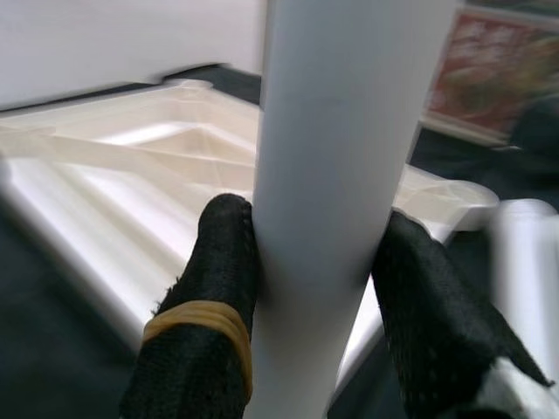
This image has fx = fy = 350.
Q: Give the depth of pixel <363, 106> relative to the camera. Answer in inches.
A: 2.5 in
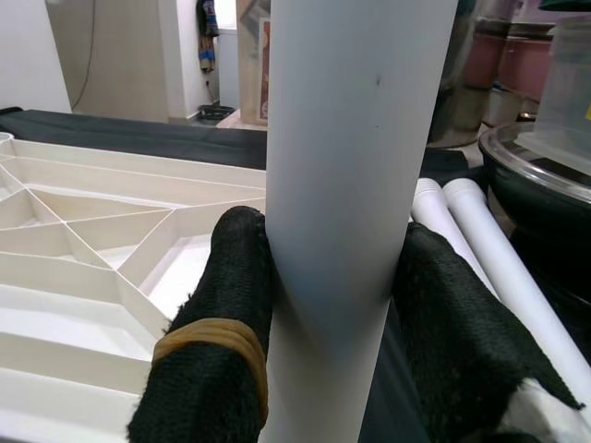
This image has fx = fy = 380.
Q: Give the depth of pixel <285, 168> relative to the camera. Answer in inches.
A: 2.9 in
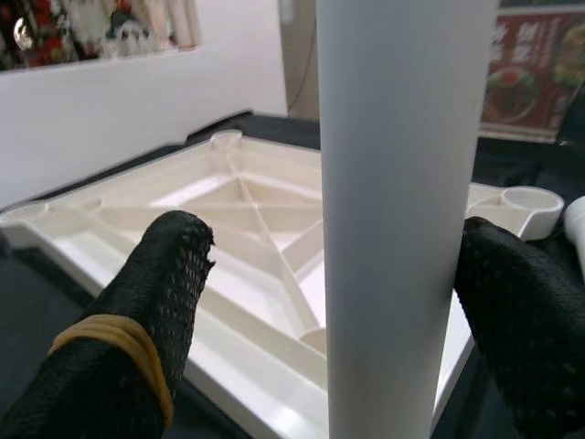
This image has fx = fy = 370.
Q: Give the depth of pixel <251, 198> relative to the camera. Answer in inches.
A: 19.2 in
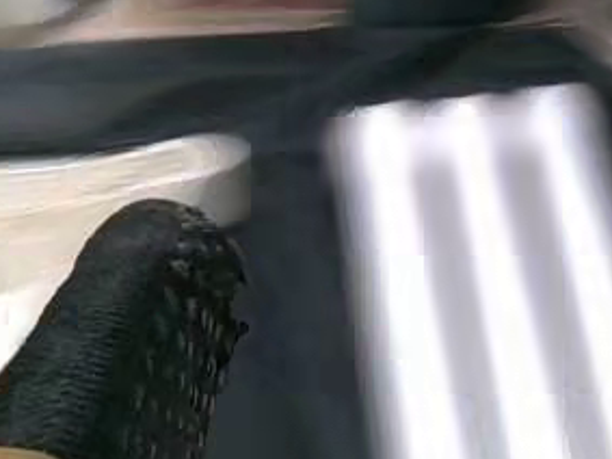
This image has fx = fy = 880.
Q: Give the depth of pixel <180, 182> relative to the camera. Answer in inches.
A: 19.8 in
